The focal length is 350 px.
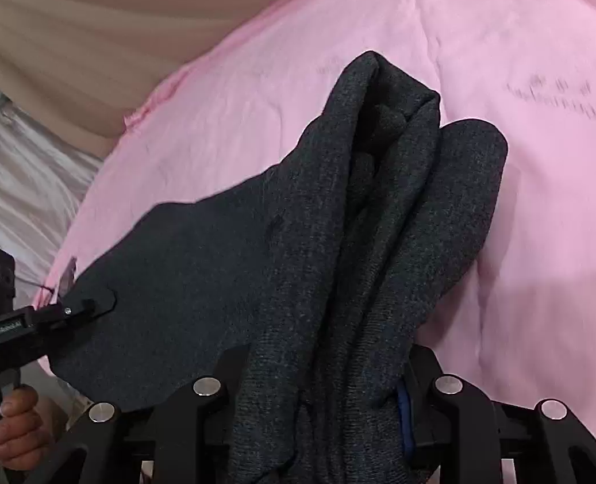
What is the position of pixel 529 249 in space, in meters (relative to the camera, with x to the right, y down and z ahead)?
(0.101, 0.004, 0.131)

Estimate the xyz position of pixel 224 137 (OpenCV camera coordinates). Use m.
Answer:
(-0.085, -0.118, 0.384)

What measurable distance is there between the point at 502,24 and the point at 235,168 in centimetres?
25.9

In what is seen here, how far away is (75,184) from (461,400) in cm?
117.0

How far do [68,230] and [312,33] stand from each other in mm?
906

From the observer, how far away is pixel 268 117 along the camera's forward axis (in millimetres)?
332

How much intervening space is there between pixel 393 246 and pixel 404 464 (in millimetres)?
62

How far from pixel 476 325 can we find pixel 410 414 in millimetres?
77

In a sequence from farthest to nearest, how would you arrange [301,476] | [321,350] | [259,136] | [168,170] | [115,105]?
[115,105], [168,170], [259,136], [321,350], [301,476]

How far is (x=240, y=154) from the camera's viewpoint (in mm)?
329

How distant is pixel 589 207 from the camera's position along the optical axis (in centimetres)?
11.8

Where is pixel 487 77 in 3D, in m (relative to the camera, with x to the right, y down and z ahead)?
(0.122, -0.107, 0.189)

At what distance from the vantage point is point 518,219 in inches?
5.54

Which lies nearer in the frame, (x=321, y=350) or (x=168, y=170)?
(x=321, y=350)

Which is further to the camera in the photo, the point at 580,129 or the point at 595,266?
the point at 580,129

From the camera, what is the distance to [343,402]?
0.267 feet

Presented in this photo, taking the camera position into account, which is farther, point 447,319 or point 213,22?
point 213,22

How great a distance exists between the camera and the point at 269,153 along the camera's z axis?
291mm

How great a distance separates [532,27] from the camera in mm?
177

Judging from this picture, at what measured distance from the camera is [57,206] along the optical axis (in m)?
0.890

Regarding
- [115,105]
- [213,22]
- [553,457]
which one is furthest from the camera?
[115,105]

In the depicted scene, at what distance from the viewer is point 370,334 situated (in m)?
0.088

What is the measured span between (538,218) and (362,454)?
129mm
